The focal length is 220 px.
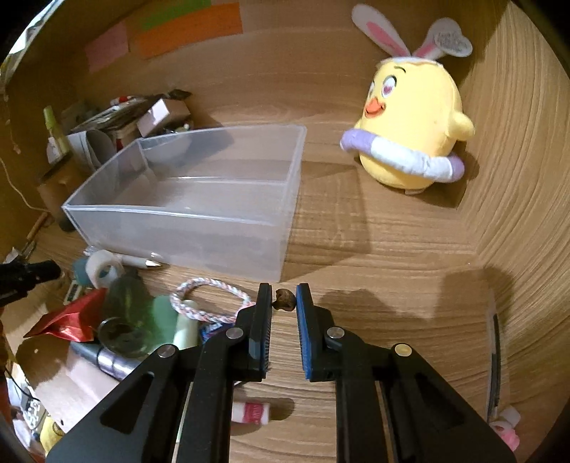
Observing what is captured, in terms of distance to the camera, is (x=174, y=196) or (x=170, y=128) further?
(x=170, y=128)

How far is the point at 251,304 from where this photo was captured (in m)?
0.15

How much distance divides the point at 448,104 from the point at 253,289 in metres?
0.26

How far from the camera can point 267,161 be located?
0.26 metres

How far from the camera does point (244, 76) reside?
288 mm

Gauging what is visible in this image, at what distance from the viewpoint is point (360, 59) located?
0.779ft

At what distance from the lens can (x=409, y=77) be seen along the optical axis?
157 mm

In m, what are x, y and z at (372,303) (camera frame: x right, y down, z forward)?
(0.072, 0.053, 0.158)

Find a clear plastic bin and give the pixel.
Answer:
[199,199]

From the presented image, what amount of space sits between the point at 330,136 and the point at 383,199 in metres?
0.17

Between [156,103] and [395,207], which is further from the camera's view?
[156,103]

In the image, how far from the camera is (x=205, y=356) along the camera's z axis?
0.06 meters

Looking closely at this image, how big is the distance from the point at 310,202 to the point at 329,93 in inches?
7.84

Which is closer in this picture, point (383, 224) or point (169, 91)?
point (383, 224)

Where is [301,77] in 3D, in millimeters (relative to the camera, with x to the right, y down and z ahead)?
(32, -250, 280)

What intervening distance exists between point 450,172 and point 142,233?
291 mm

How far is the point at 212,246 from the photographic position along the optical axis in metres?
0.15

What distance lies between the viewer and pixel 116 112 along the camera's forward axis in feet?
0.77
